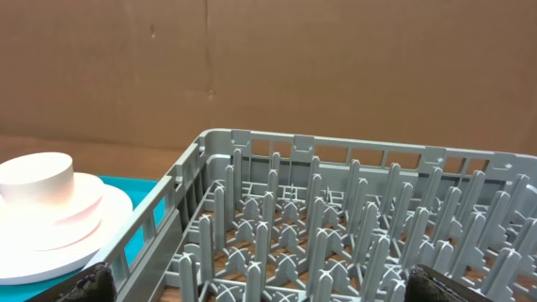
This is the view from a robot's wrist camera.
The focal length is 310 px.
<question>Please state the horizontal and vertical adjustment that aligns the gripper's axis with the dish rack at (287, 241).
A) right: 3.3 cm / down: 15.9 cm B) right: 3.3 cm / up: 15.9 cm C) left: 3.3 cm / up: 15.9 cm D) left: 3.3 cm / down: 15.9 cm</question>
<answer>A</answer>
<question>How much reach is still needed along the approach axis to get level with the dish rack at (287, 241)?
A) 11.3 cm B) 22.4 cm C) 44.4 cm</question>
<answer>B</answer>
